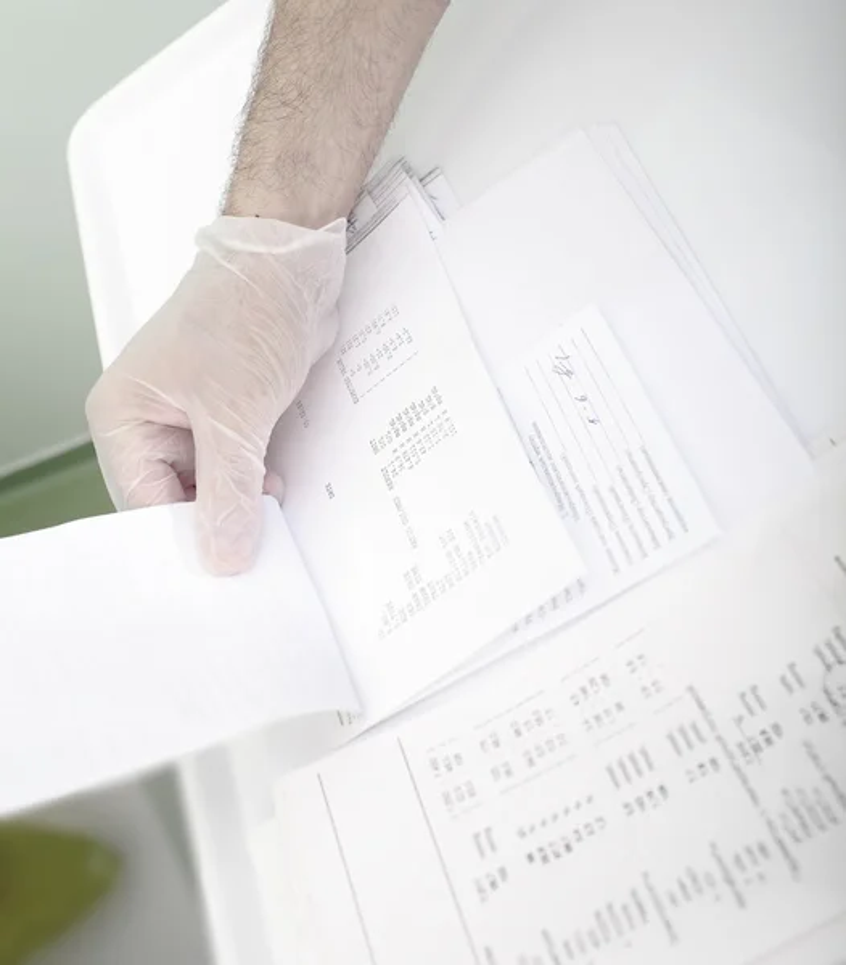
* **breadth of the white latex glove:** 8.2 cm
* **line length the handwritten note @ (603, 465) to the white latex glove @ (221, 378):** 19.0 cm
